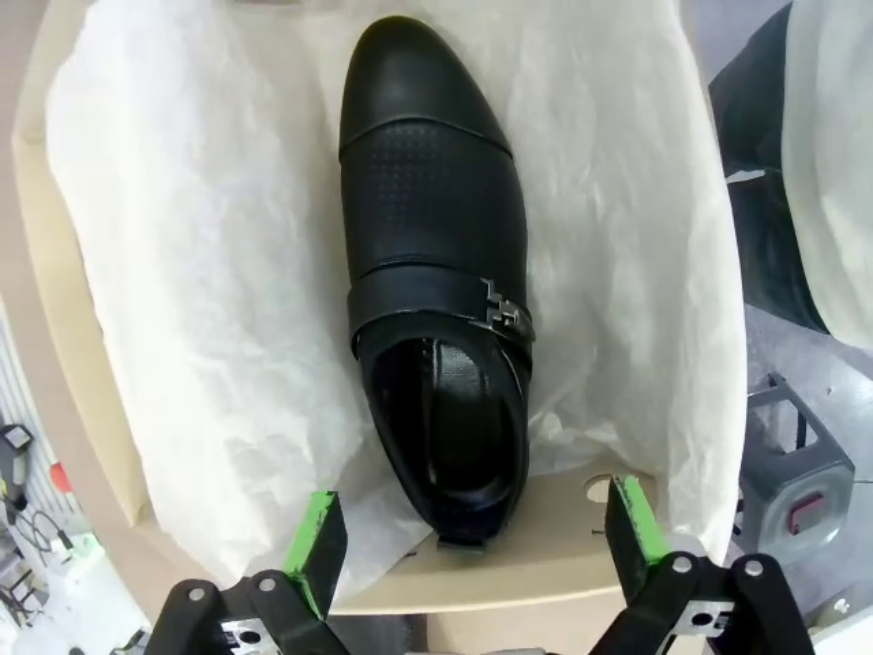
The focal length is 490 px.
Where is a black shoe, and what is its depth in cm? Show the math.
Pixel: (431, 191)
Edge pixels: (352, 287), (524, 276)
Span in the image = √((524 - 352)² + (287 - 276)²) = 172 px
Physical span ≈ 8.1 cm
Distance from the camera = focal length × physical span / span in the image = 490 × 8.1 / 172 = 23.1 cm
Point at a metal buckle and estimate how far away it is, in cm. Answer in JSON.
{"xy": [505, 314], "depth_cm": 21.5}
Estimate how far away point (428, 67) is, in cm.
21.8
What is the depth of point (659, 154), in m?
0.16
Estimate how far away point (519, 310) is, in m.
0.22
